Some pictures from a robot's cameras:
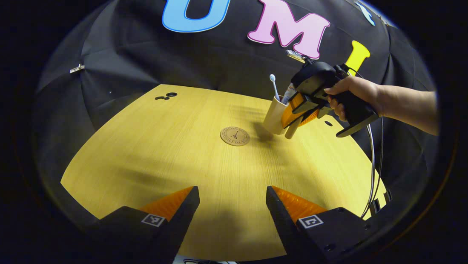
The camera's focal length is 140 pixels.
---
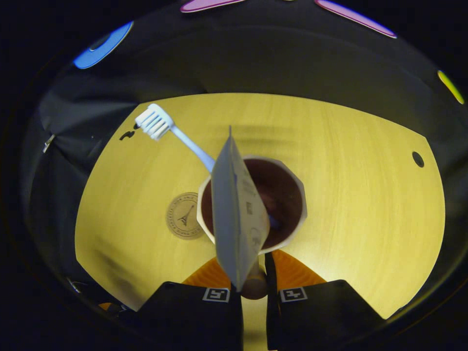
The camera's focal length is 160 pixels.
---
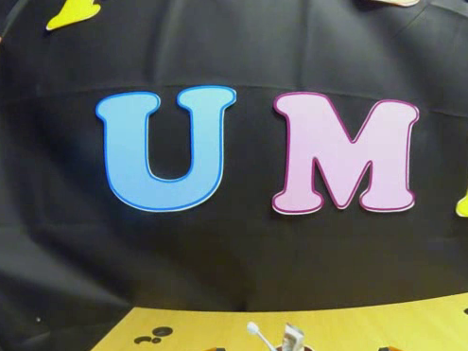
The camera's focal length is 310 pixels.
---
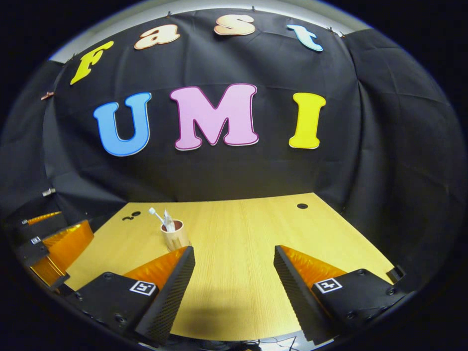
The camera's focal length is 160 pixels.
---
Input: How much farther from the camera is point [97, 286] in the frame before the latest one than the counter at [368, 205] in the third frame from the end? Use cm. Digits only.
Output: 49.1
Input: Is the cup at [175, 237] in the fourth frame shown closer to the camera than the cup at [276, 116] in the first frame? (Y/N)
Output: N.
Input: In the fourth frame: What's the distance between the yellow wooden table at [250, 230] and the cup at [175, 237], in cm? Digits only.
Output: 27.6
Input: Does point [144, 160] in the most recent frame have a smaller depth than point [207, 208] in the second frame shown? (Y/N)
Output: N.
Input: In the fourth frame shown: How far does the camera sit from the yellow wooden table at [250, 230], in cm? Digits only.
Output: 56.5
